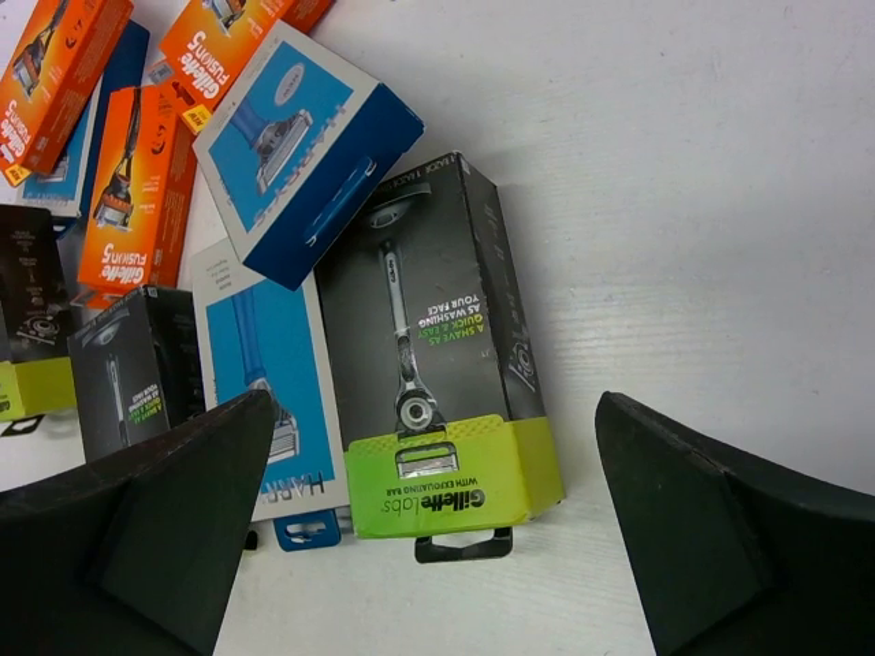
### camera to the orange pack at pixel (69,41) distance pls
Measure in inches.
17.8in.

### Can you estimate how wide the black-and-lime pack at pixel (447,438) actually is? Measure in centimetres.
10.5cm.

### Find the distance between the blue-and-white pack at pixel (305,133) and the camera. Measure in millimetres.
276mm.

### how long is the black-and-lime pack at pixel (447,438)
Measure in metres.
0.196m.

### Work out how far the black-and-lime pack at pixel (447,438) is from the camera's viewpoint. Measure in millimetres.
255mm.

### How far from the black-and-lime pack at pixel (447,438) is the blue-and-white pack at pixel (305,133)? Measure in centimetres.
17.0cm.

